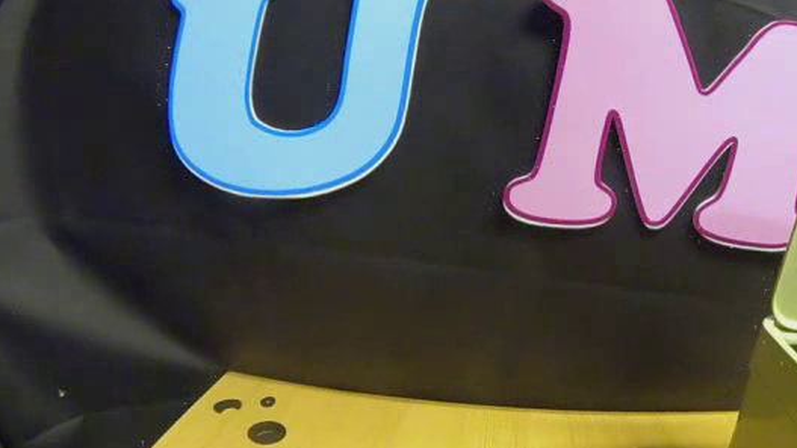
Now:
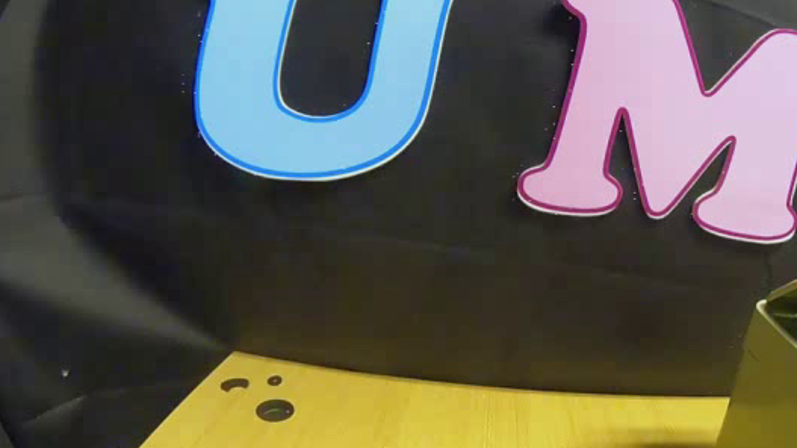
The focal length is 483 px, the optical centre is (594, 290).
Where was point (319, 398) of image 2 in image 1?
[312, 419]
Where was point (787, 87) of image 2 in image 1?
[790, 82]
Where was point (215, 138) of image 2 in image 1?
[190, 156]
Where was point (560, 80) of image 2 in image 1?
[545, 83]
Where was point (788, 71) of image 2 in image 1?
[791, 66]
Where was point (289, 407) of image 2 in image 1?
[281, 429]
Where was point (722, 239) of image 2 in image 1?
[725, 249]
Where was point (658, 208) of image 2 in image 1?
[656, 217]
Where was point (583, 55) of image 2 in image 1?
[567, 55]
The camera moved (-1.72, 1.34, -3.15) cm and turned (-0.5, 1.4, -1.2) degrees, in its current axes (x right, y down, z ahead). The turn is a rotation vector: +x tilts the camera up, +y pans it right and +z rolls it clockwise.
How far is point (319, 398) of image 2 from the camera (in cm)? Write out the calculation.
In image 1: (312, 419)
Lens distortion: too large to triangulate
Depth by eye ≈ 57.0 cm
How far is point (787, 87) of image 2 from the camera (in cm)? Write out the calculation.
In image 1: (790, 82)
Lens distortion: too large to triangulate
Depth by eye ≈ 47.7 cm
